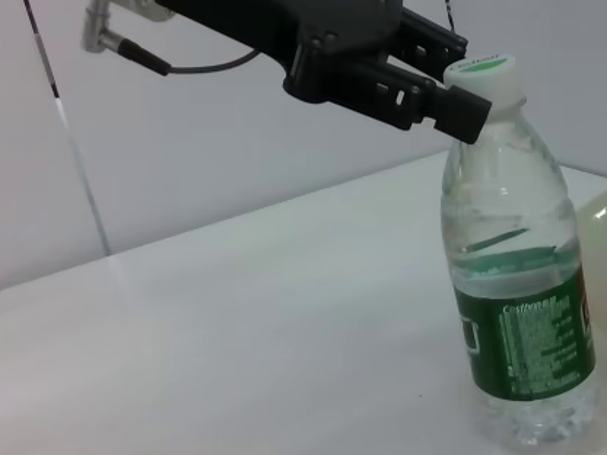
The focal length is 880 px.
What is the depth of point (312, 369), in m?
0.550
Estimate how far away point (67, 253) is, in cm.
85.0
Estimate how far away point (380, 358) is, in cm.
54.9
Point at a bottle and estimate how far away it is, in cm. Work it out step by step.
Location: (507, 210)
Opposite edges: (486, 58), (539, 444)
Span in pixels = sqrt((539 - 486)^2 + (444 - 58)^2) = 390 px
Actual span: about 18.8 cm
Depth = focal length * actual span / span in pixels = 880 * 18.8 / 390 = 42.4 cm
